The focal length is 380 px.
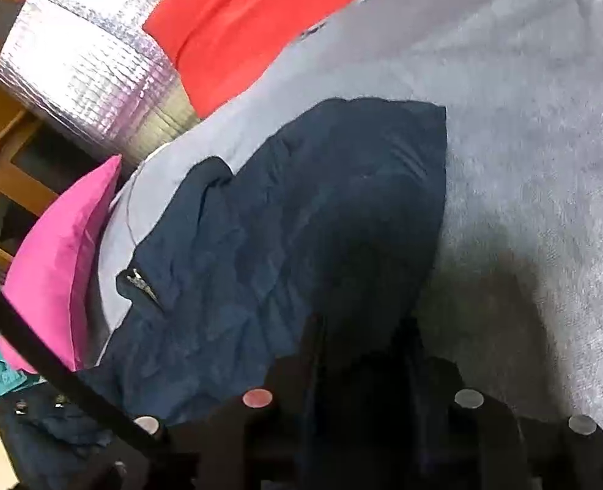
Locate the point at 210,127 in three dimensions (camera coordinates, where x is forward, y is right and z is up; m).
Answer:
(0.534, -0.140, 0.172)

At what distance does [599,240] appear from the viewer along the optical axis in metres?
0.11

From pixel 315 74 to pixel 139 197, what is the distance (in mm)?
346

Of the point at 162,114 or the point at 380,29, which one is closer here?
the point at 380,29

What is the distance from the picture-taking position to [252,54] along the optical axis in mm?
562

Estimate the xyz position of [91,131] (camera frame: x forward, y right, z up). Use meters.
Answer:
(0.896, -0.595, 0.301)

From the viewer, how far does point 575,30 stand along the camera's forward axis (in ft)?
0.48

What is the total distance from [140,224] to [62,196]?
220mm

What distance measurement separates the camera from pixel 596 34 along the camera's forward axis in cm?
13.5

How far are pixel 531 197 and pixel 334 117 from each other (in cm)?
11.7

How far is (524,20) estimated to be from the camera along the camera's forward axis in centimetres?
18.1

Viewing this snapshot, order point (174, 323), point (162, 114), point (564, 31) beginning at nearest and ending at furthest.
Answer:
point (564, 31) < point (174, 323) < point (162, 114)

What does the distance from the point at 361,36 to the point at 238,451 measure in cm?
39.4

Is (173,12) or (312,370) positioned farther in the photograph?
(173,12)

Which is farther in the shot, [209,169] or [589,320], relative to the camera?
[209,169]

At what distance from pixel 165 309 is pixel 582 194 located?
0.32 m

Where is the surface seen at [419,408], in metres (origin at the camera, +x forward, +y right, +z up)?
(0.077, 0.026, -0.038)

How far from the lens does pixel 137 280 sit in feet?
1.12

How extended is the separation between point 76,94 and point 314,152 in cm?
91.6

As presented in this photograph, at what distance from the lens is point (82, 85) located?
79.0 centimetres

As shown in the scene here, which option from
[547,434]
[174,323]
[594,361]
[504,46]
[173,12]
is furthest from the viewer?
[173,12]

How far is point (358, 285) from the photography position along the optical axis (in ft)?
0.46

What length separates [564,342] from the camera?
0.10 meters
